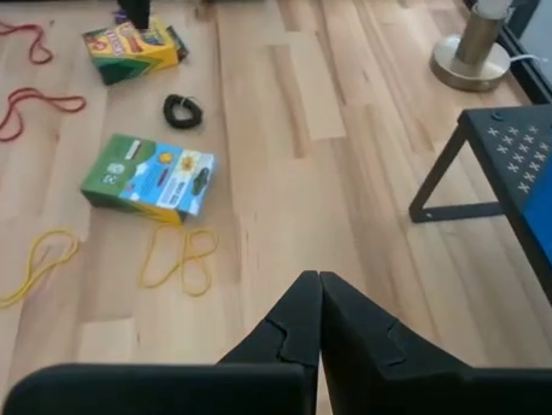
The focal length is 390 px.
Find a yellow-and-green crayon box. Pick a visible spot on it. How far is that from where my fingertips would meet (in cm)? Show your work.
Where the fingertips would meet: pixel (325, 286), depth ~ 10.9 cm
Yellow-and-green crayon box: pixel (130, 52), depth ~ 46.7 cm
Ahead = object depth - fingertip depth = 46.7 - 10.9 = 35.8 cm
Right of the fingertips ~ -19.9 cm
Down from the fingertips ~ -22.0 cm
Total distance = sqrt(ahead**2 + right**2 + down**2) = sqrt(35.8**2 + (-19.9)**2 + (-22.0)**2) = 46.5 cm
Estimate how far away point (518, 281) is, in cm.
36.0
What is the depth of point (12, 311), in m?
0.325
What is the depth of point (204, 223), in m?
0.377
